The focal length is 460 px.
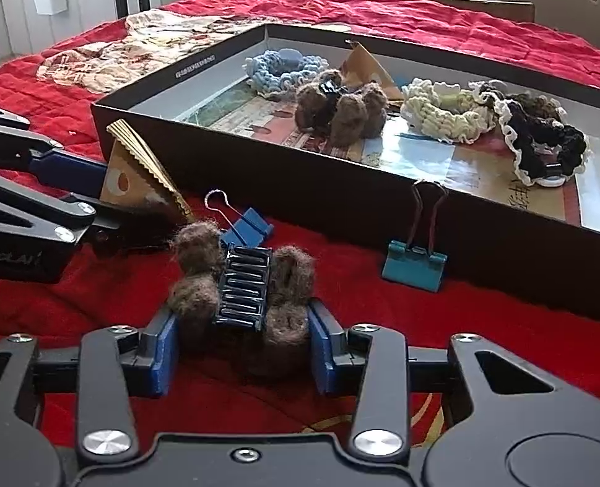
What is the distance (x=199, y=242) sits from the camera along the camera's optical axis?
13.6 cm

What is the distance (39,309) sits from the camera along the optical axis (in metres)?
0.177

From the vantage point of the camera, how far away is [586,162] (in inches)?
10.48

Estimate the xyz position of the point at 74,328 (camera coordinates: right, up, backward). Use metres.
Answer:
(-0.091, -0.037, -0.171)

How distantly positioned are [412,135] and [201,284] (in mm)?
210

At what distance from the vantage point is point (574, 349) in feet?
0.540

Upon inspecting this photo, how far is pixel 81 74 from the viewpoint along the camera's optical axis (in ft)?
1.349

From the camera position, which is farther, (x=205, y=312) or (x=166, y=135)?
(x=166, y=135)

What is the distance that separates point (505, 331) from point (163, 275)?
0.486 feet

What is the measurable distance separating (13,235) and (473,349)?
0.130 meters

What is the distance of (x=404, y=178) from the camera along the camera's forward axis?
7.19 inches

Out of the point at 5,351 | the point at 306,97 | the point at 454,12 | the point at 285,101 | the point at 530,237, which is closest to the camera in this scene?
the point at 5,351

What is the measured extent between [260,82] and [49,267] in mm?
240

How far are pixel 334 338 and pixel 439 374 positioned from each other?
2.7cm

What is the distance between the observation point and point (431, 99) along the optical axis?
0.303 m

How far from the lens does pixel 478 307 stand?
0.185 metres

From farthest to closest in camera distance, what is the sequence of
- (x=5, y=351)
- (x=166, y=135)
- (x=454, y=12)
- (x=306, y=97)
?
1. (x=454, y=12)
2. (x=306, y=97)
3. (x=166, y=135)
4. (x=5, y=351)

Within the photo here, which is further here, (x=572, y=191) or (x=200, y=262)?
(x=572, y=191)

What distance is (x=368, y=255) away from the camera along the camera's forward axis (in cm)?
21.0

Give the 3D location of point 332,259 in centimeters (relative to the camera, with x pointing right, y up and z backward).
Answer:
(1.5, -0.7, -20.8)

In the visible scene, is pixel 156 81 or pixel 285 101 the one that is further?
pixel 285 101

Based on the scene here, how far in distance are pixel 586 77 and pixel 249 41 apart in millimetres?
378

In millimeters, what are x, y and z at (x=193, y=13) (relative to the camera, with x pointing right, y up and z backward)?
(-151, 336, -605)
